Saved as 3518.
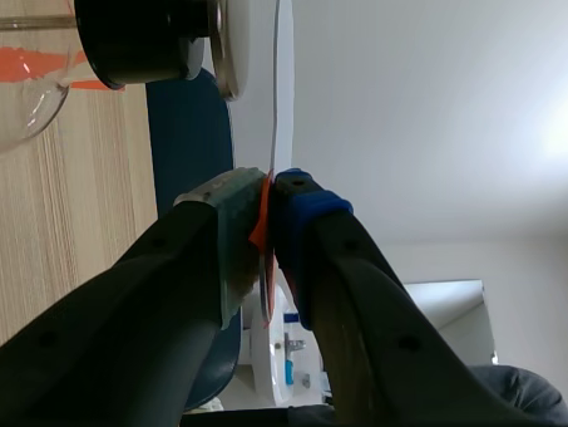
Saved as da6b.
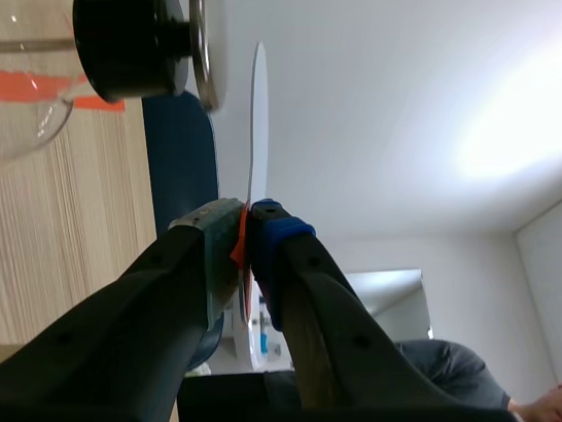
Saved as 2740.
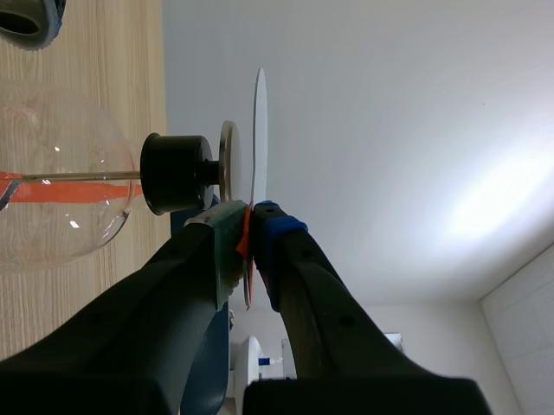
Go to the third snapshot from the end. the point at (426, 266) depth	2.83 metres
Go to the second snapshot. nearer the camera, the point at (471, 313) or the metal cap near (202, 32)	the metal cap near (202, 32)
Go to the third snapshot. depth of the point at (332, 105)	1.18 metres
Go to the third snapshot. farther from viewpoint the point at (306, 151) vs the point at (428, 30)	the point at (306, 151)
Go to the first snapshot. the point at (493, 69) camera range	1.46 metres
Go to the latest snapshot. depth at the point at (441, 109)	1.21 metres
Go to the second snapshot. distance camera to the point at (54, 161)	0.31 metres
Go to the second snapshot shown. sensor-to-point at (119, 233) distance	0.43 metres
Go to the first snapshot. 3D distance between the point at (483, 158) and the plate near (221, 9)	2.03 metres
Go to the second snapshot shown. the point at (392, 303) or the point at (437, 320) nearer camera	the point at (437, 320)
